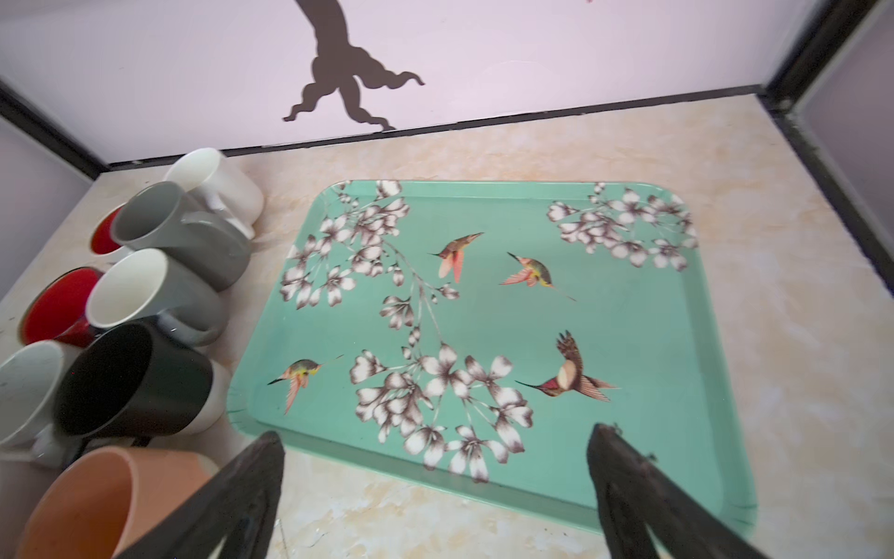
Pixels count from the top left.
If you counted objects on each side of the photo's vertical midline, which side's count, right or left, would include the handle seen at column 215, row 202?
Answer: left
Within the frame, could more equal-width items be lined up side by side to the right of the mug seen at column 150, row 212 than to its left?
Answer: yes
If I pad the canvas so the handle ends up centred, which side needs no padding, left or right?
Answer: right
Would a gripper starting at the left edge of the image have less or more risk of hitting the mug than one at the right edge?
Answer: more
